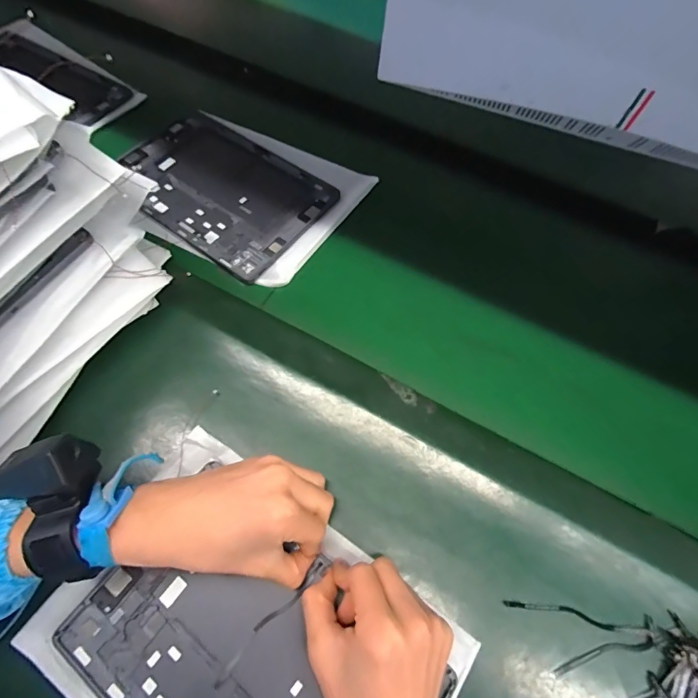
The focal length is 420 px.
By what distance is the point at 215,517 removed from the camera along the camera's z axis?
27.4 centimetres

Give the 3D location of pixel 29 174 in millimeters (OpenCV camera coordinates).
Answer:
(-221, -121, 293)

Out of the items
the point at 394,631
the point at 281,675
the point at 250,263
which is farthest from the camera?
the point at 250,263

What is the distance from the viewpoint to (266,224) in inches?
19.50

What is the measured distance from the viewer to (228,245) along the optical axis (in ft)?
1.57

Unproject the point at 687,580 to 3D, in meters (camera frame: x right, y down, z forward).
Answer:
(0.271, 0.186, 0.339)

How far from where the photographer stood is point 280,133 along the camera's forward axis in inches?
24.02

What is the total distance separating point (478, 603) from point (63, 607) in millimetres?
320

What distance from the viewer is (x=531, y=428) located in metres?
0.41

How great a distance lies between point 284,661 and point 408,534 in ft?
0.43

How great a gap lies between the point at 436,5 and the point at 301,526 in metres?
0.46

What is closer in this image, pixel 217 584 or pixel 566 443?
pixel 217 584

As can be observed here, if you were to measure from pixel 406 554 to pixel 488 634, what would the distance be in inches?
3.22

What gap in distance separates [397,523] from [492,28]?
440 mm

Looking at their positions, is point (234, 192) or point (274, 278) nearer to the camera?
point (274, 278)

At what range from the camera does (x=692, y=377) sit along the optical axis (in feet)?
1.97

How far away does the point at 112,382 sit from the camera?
423 millimetres

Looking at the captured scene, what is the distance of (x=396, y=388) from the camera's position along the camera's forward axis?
1.326 feet

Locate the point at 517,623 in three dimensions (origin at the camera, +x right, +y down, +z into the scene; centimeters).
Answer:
(13.1, 21.2, 32.7)

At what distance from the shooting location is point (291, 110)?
23.86 inches

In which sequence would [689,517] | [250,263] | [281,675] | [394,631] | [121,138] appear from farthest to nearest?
[121,138]
[250,263]
[689,517]
[281,675]
[394,631]

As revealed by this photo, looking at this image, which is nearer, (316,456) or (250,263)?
(316,456)

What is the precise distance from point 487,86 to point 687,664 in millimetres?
512
